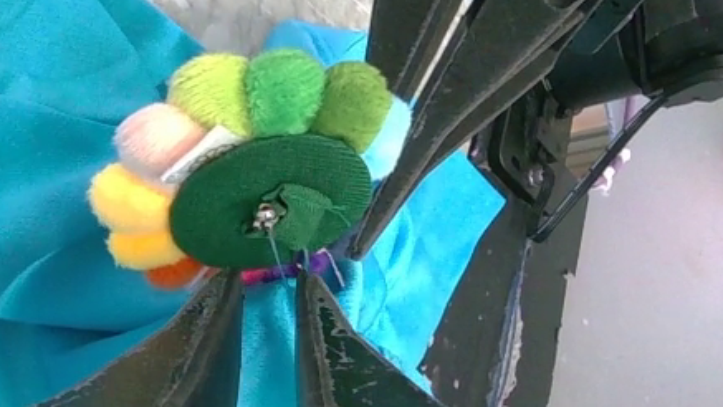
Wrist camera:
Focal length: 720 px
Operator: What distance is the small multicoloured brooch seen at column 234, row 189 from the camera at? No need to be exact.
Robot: 135 mm
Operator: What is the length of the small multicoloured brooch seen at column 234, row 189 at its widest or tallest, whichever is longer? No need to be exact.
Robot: 65 mm
